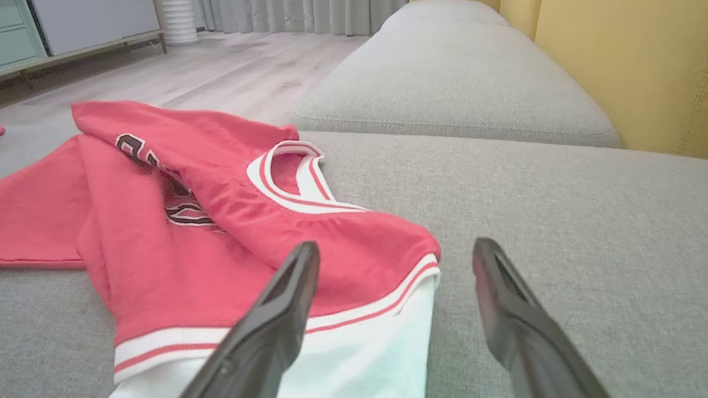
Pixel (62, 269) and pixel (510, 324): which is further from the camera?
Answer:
Pixel (62, 269)
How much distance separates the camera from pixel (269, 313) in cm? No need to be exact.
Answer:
8 centimetres
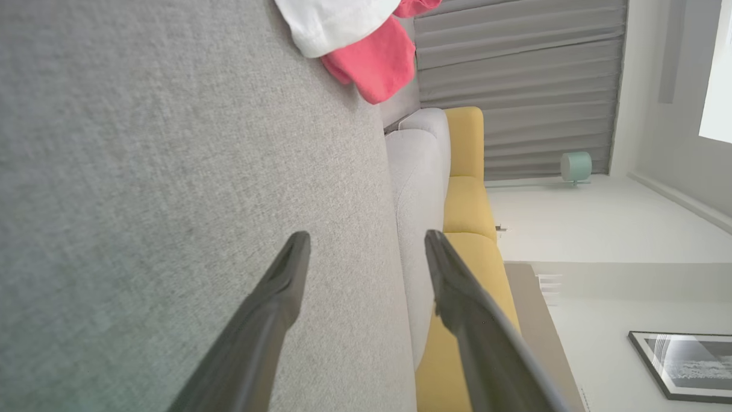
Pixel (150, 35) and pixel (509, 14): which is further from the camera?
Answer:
Pixel (509, 14)
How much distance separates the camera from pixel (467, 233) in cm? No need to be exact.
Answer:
175 centimetres
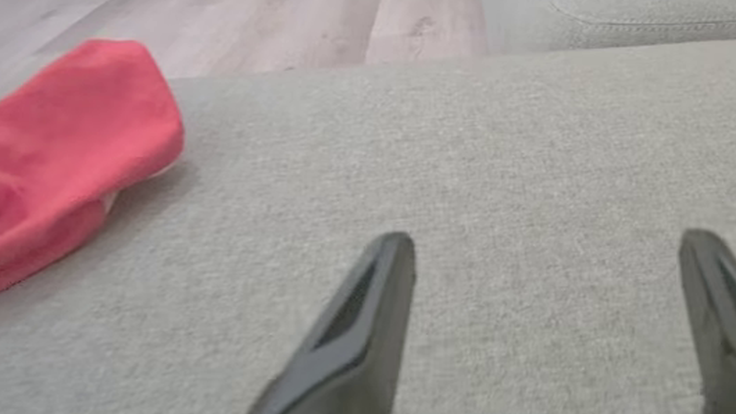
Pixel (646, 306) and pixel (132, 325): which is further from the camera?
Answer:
Pixel (132, 325)
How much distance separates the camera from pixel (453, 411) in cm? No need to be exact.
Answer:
19 centimetres
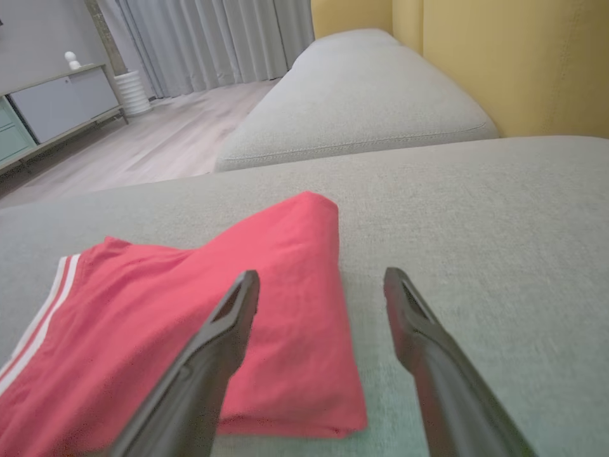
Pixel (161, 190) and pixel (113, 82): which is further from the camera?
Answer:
Pixel (113, 82)
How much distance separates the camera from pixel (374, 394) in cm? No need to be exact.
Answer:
15 centimetres
